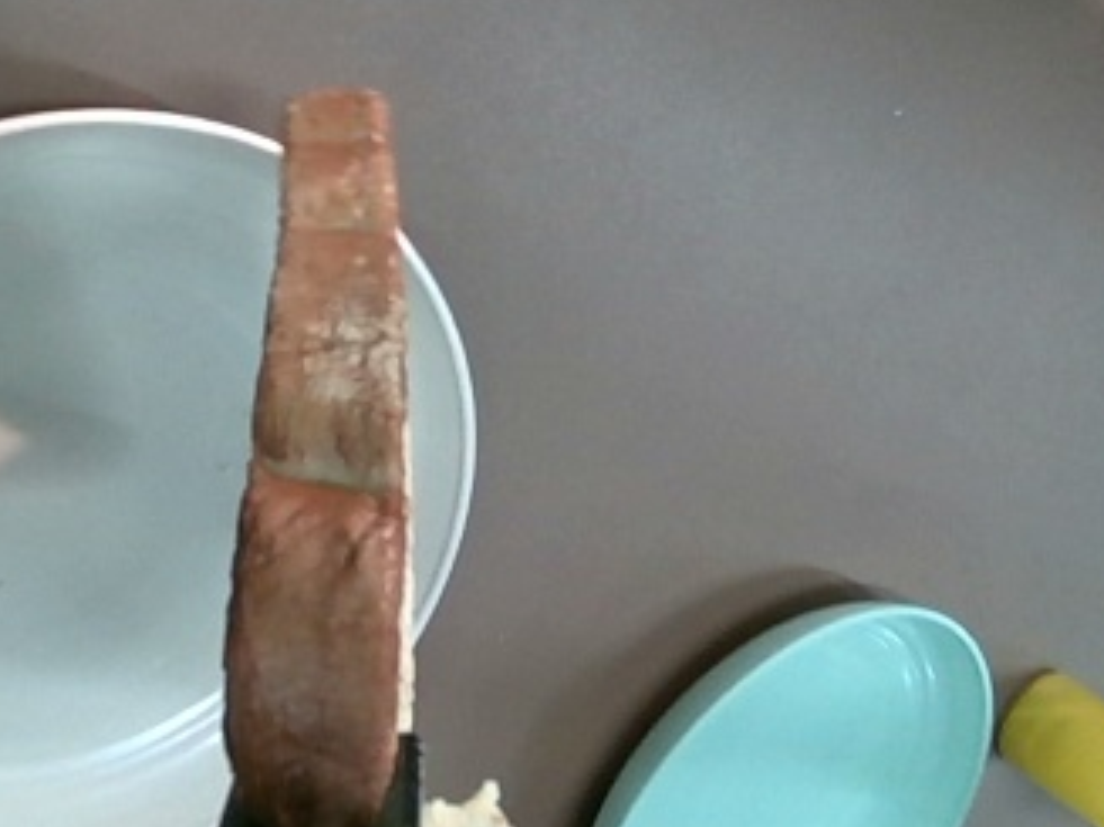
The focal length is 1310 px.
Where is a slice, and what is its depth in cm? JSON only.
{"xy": [319, 622], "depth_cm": 13.3}
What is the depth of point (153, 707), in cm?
35.0
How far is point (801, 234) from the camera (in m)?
0.413
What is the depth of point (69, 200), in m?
0.288
